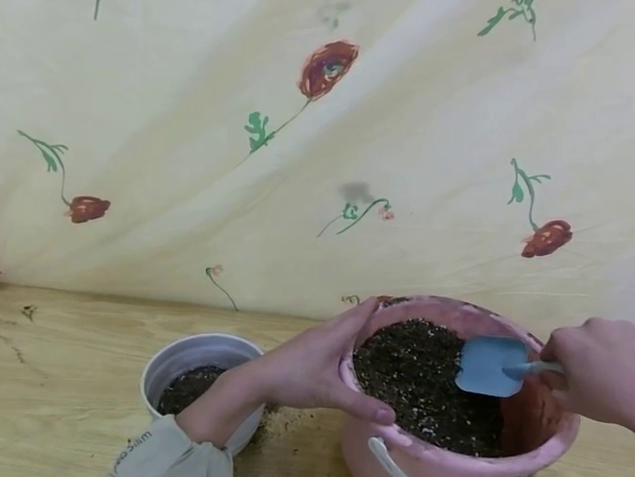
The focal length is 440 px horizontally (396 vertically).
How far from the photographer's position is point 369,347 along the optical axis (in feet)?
1.520

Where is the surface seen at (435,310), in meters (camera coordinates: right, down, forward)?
(0.132, 0.089, 0.490)

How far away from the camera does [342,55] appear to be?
1.569 feet

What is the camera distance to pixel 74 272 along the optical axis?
68.5cm

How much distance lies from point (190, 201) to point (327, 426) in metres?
0.367

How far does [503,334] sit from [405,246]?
0.191m

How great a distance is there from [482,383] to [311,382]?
20.8cm

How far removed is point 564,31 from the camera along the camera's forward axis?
44.9 centimetres

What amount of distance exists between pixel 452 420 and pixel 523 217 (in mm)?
292

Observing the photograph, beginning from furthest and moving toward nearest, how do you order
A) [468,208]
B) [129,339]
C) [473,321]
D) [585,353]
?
[129,339] > [468,208] > [473,321] > [585,353]

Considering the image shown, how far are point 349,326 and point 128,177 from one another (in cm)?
37.5

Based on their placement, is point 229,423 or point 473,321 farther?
point 473,321

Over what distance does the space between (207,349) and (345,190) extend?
0.892ft

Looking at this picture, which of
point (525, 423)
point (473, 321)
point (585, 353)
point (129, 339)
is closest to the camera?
point (585, 353)

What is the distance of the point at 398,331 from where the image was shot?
1.575 ft

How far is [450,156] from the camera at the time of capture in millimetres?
531

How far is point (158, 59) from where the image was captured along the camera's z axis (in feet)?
1.641

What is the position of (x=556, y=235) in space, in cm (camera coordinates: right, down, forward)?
(30.5, -0.3, 57.1)

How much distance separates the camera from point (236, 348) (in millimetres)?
504

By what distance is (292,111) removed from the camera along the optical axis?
20.20 inches

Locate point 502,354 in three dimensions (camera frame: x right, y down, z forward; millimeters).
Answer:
(195, 136, 461)

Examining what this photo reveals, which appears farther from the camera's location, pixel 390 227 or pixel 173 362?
pixel 390 227

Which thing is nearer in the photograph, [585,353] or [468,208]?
[585,353]
